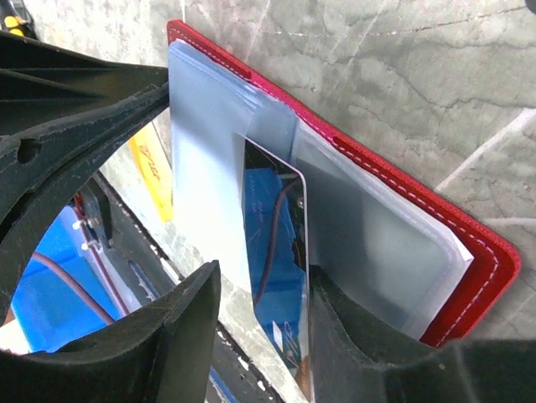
1. Looking at the gripper, is the red card holder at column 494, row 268 off to its left or its right?
A) right
B) left
A
